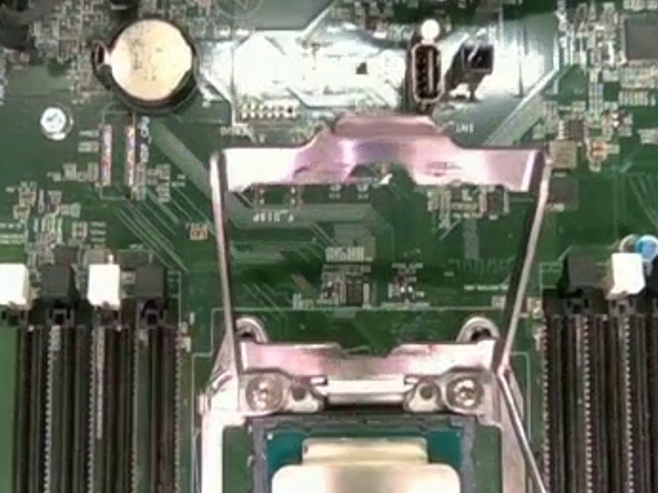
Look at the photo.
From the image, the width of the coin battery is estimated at 2.1 cm.
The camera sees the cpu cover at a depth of 12.9 cm.
